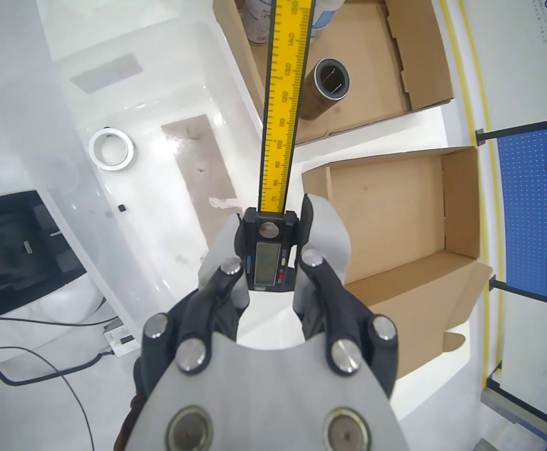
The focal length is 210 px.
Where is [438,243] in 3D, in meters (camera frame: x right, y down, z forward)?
(0.346, 0.056, 0.415)

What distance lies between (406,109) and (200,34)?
1.164 feet

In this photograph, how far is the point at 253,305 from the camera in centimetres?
31.1

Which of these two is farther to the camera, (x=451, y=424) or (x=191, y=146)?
(x=451, y=424)

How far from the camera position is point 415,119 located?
0.371 metres

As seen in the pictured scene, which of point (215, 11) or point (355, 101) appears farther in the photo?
point (355, 101)

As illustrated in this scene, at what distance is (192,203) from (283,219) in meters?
0.197

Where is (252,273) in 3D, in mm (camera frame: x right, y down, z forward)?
(-12, 35, 126)

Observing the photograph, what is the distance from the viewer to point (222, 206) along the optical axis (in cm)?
28.3

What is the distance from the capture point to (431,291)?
339mm

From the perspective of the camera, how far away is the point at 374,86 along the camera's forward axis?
0.334m

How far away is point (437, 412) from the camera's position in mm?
1807

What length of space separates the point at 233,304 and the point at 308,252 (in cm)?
3.8

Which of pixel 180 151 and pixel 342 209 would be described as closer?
pixel 180 151

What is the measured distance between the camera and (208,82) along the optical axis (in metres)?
0.262

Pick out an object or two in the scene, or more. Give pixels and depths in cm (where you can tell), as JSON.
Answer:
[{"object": "dark sleeve", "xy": [331, 81], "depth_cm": 25.0}, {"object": "metal ring", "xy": [111, 148]}, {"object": "caliper", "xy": [283, 107], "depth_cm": 8.8}]

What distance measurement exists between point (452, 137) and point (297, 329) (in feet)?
6.423

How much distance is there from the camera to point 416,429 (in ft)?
5.652
